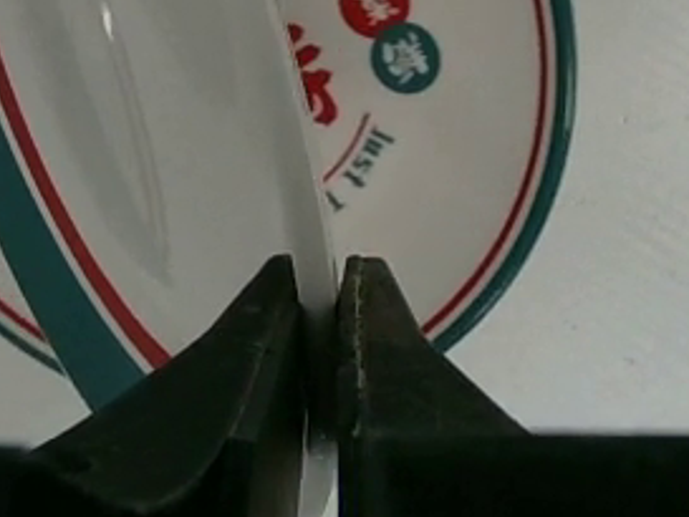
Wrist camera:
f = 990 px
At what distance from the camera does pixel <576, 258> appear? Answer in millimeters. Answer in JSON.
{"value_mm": 267}
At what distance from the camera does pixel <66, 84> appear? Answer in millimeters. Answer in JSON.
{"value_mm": 191}
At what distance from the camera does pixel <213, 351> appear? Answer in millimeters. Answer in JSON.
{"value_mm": 105}
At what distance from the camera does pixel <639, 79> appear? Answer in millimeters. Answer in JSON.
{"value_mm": 244}
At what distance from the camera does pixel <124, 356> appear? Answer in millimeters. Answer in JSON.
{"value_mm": 202}
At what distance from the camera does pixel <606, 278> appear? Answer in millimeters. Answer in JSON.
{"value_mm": 266}
